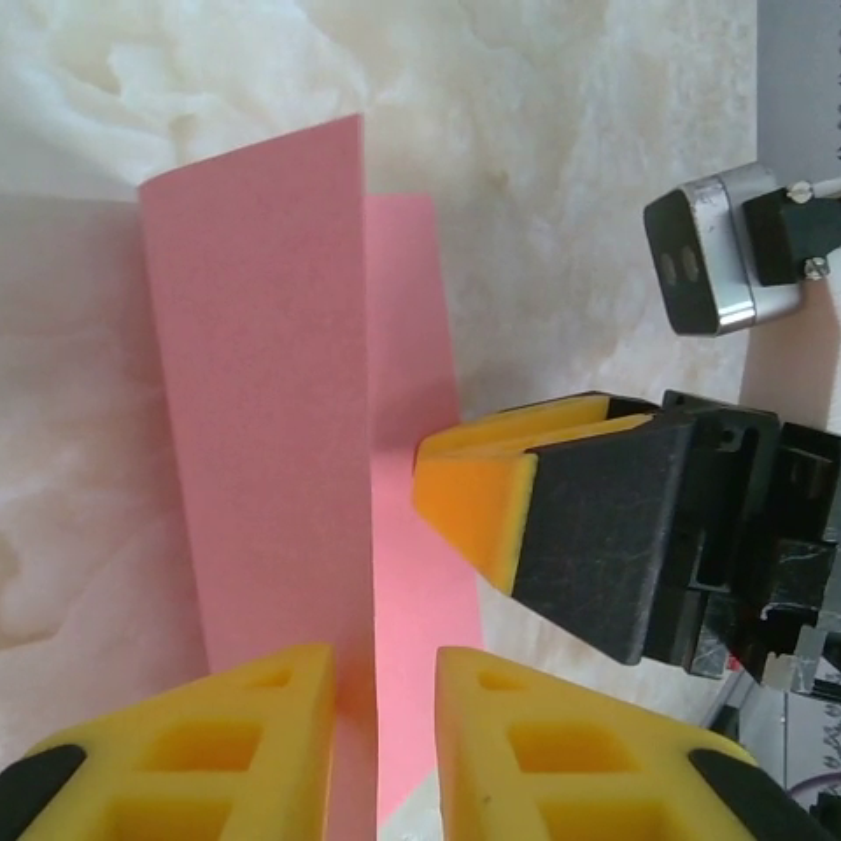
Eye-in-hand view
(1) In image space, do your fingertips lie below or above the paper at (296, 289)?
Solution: below
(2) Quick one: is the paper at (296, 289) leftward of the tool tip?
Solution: yep
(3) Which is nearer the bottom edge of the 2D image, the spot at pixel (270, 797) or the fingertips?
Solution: the spot at pixel (270, 797)
